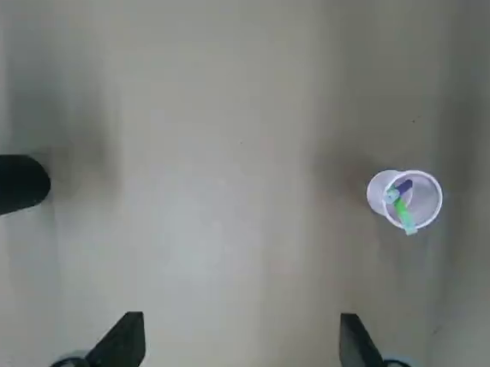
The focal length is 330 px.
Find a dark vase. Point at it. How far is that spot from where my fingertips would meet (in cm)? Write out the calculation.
Where the fingertips would meet: at (244, 317), depth ≈ 15.6 cm
Dark vase: at (16, 183), depth ≈ 50.3 cm
Ahead = object depth − fingertip depth = 50.3 − 15.6 = 34.7 cm
Right of the fingertips ≈ -36.6 cm
Down from the fingertips ≈ -9.1 cm
Total distance = √(ahead² + right² + down²) = √(34.7² + (-36.6)² + (-9.1)²) = 51.2 cm
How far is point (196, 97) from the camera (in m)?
0.568
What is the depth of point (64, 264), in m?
0.623
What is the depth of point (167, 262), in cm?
61.9
